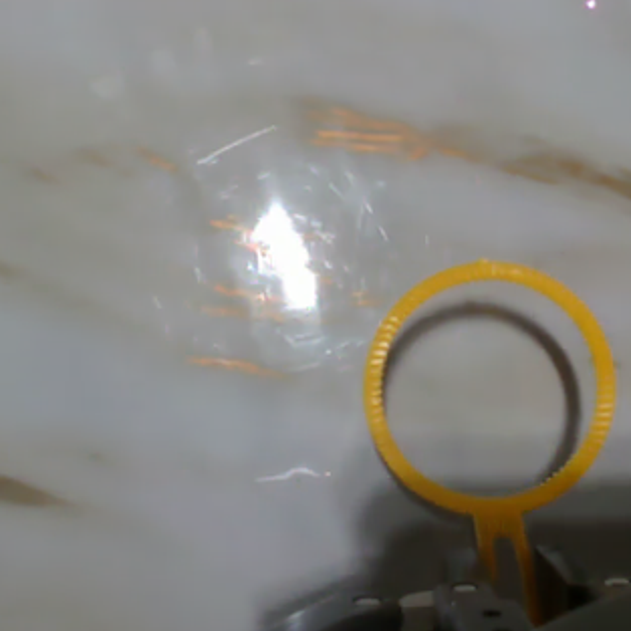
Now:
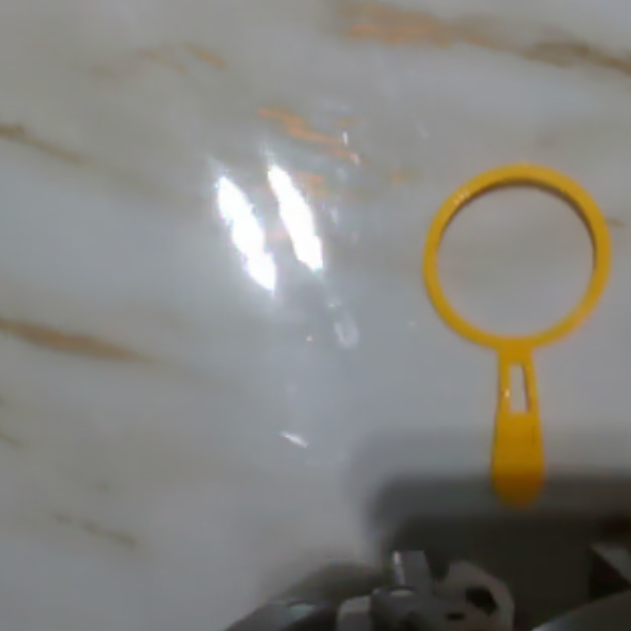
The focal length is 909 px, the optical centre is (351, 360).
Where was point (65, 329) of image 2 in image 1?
out of view
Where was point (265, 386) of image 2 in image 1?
[209, 533]
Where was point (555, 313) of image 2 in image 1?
[540, 457]
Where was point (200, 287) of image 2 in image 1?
[139, 419]
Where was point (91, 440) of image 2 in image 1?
[6, 593]
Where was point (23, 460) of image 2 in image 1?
out of view
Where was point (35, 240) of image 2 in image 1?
out of view
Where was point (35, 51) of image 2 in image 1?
out of view
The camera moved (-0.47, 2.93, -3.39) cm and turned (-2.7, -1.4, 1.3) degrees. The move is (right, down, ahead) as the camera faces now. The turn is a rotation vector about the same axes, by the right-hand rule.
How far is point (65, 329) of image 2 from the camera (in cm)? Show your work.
Match in image 1: out of view, so can't triangulate
Depth by eye ≈ 29.5 cm
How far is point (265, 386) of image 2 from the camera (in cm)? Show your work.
Match in image 1: (209, 533)
Lens distortion: small
Corrected for the turn = (209, 533) rotated by (2.7, 1.4, -1.3) degrees = (236, 491)
Disparity in y = 491 - 386 = 105 px
Pixels from centre = 491 - 360 = 131 px
Depth = (focal length · move down - pixels from centre · move ahead) / disparity = (909 · 2.93 - 131 · (-3.39)) / 105 = (2663.37 - (-444.09)) / 105 = 3107.46 / 105 = 29.6 cm
